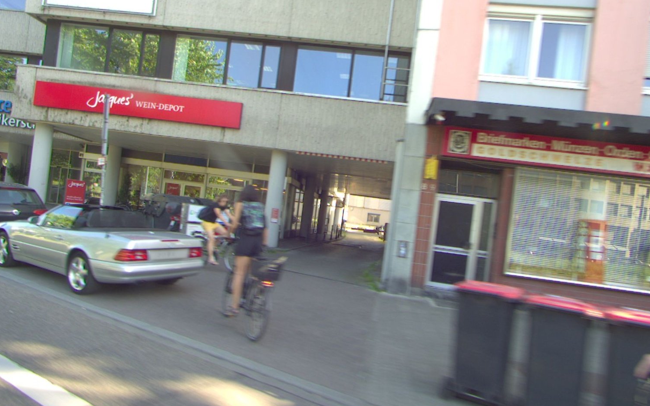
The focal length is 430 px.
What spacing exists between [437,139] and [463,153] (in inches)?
25.3

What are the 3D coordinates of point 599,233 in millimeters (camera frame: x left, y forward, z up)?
(-5735, 8886, -621)

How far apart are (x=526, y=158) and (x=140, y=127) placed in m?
13.2

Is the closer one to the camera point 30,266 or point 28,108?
point 30,266

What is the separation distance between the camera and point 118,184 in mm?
22243

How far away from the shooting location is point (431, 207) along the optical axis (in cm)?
920

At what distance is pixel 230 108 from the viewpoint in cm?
1555

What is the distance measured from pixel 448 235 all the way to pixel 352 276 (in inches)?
111

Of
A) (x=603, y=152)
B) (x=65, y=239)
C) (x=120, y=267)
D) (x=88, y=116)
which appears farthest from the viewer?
(x=88, y=116)

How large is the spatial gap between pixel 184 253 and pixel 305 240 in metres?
16.6

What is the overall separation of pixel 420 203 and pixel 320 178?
15.8m

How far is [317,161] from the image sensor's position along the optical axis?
1725 cm

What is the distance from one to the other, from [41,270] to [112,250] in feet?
9.50

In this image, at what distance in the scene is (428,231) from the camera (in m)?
9.18

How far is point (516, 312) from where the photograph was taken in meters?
3.78

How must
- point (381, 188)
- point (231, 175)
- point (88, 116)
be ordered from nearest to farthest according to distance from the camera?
point (88, 116) → point (231, 175) → point (381, 188)

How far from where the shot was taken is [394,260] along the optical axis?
9.31 meters

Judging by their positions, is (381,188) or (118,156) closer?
(118,156)

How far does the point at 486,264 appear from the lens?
31.8 ft

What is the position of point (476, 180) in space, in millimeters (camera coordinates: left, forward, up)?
(-4333, 12295, 624)

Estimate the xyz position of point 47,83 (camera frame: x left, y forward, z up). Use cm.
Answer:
(1034, 1622, 428)

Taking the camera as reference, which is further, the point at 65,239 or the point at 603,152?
the point at 603,152

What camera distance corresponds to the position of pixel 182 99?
15.7 m
